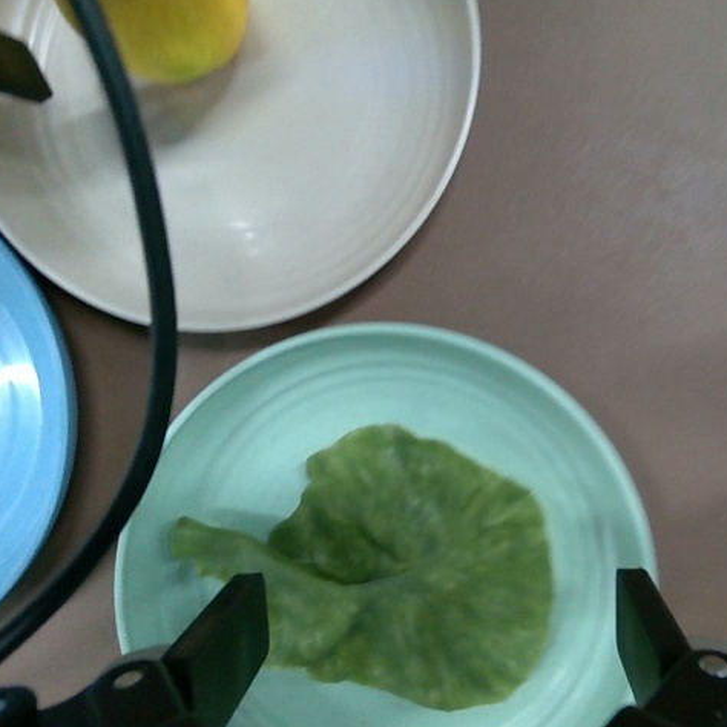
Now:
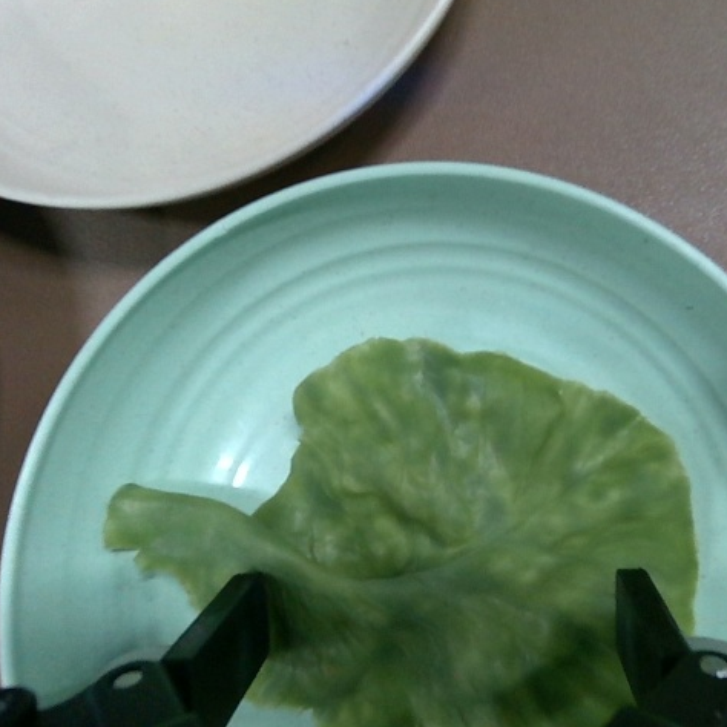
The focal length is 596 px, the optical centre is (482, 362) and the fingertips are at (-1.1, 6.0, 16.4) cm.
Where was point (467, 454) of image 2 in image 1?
[417, 504]
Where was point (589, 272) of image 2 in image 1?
[508, 394]
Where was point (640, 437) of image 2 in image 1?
[527, 508]
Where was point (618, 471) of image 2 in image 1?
[510, 529]
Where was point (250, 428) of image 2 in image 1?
[274, 471]
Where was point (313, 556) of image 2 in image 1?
[312, 560]
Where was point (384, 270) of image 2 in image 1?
[372, 376]
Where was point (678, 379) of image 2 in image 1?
[559, 470]
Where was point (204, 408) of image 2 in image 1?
[244, 457]
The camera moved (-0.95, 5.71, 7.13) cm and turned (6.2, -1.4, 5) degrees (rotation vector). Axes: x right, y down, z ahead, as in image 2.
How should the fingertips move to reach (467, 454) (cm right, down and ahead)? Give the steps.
Match in image 1: (417, 504)
Lens distortion: small
Corrected for the turn = (417, 504) rotated by (-6.2, 1.4, -5) degrees = (446, 578)
Disparity in y = 578 − 454 = 124 px
Pixels from centre = 578 − 362 = 216 px
Depth = (focal length × move down − pixels from centre × move ahead) / disparity = (596 × 5.71 − 216 × 7.13) / 124 = (3403.16 − 1540.08) / 124 = 1863.08 / 124 = 15.0 cm
Right of the camera = (x − centre x) × depth / focal length = (467 − 482) × 15.0 / 596 = -0.4 cm
Down from the camera = (y − centre y) × depth / focal length = (454 − 362) × 15.0 / 596 = 2.3 cm
From the fingertips = (right, down, depth) − fingertips = (-0.4, 2.3, 15.0) − (-1.1, 6.0, 16.4) = (0.7, -3.7, -1.4) cm
If I closed now, would that point be between the fingertips? no
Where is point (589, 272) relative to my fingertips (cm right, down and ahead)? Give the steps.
Match in image 1: (508, 394)
Lens distortion: small
Corrected for the turn = (508, 394) rotated by (-6.2, 1.4, -5) degrees = (529, 456)
Disparity in y = 456 − 272 = 184 px
Pixels from centre = 456 − 362 = 94 px
Depth = (focal length × move down − pixels from centre × move ahead) / disparity = (596 × 5.71 − 94 × 7.13) / 184 = (3403.16 − 670.22) / 184 = 2732.94 / 184 = 14.9 cm
Right of the camera = (x − centre x) × depth / focal length = (589 − 482) × 14.9 / 596 = 2.7 cm
Down from the camera = (y − centre y) × depth / focal length = (272 − 362) × 14.9 / 596 = -2.2 cm
From the fingertips = (right, down, depth) − fingertips = (2.7, -2.2, 14.9) − (-1.1, 6.0, 16.4) = (3.8, -8.2, -1.5) cm
If I closed now, would that point be between the fingertips? no
